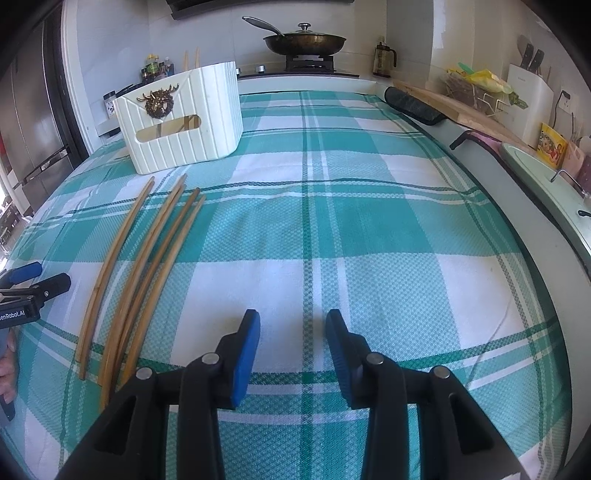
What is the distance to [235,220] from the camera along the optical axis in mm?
183

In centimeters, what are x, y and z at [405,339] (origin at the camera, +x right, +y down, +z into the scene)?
(6.5, 4.8, 11.2)

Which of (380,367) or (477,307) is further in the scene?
(477,307)

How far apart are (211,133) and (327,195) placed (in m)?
0.161

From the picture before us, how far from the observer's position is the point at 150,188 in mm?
224

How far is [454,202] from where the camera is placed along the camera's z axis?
0.189m

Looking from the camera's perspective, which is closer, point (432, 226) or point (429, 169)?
point (432, 226)

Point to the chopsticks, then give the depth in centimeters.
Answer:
[135,274], 14.1 centimeters

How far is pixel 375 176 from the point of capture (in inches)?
8.63

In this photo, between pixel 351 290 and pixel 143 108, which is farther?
pixel 143 108

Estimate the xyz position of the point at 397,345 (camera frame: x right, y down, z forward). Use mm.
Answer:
(59, 51, 111)

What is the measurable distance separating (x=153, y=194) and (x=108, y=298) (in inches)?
5.32

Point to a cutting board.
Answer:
(443, 99)

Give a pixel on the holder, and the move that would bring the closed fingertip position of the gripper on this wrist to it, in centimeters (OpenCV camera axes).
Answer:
(177, 125), offset (-13.8, -19.2, 8.4)

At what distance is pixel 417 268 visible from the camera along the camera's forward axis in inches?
5.59

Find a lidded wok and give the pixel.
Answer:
(304, 40)

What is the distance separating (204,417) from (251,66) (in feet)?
4.286

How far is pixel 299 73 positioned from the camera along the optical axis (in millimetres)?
555

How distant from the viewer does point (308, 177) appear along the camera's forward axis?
218 millimetres

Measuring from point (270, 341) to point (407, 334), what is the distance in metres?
0.079

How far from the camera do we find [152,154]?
0.236m
